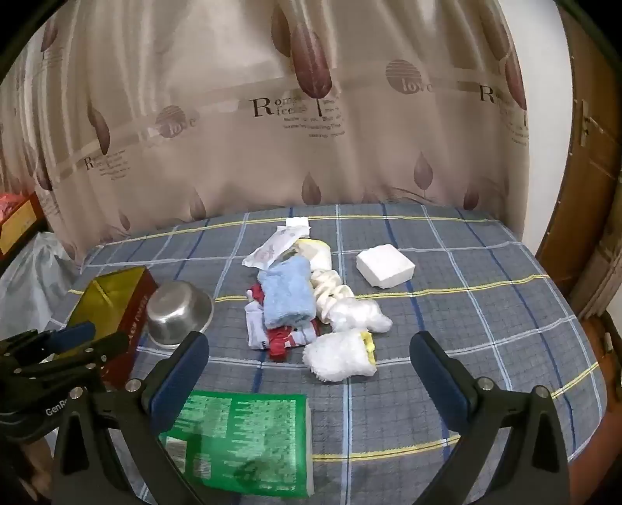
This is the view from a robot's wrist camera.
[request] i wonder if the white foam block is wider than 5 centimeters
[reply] yes
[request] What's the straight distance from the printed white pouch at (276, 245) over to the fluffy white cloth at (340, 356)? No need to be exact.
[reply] Best guess: 18 centimeters.
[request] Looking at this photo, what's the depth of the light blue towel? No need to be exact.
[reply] The camera is 28 centimeters from the light blue towel.
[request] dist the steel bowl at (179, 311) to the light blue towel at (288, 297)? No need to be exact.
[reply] Straight line: 16 centimeters.
